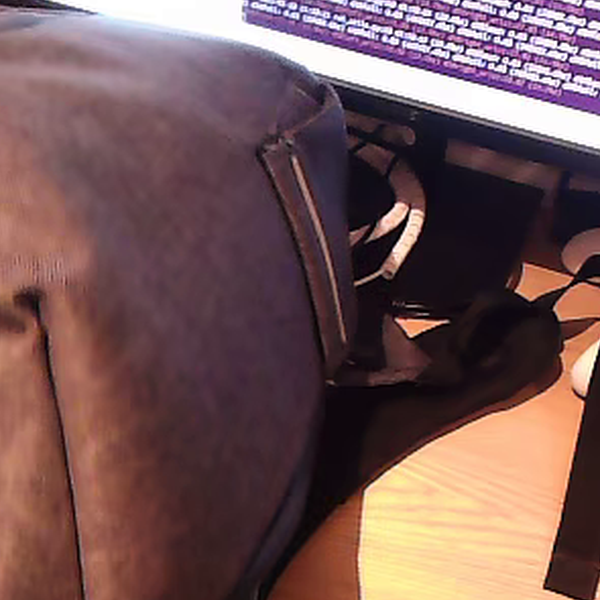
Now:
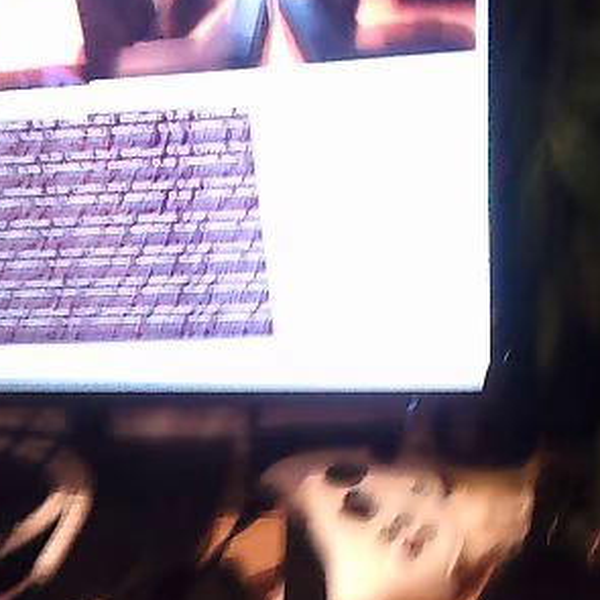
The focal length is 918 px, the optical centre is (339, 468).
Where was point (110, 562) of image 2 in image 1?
[449, 280]
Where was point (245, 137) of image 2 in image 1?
out of view
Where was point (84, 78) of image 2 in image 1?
out of view
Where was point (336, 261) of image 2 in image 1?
out of view
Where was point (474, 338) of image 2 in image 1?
out of view
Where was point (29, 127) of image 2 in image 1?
out of view
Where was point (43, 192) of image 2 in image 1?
out of view
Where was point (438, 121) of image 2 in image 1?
out of view
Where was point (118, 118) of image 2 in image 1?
out of view
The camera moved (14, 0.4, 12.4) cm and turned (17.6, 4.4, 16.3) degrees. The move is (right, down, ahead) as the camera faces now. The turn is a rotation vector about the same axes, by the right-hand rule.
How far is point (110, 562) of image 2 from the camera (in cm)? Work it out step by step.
Same point in image 1: (449, 280)
Lens distortion: small
Without the rotation = (449, 280) rotated by (-17.6, -4.4, -16.3) degrees = (361, 549)
Shift in x = 361 - 110 = 251 px
Pixels from centre = 361 - 339 = 22 px
Depth = (focal length × move right - pixels from centre × move ahead) / shift = (918 × 14 - 22 × 12.4) / 251 = (12852 - 272.8) / 251 = 12579.2 / 251 = 50.1 cm
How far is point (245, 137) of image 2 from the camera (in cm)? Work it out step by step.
Same point in image 1: out of view, so can't triangulate
Depth ≈ 40.8 cm
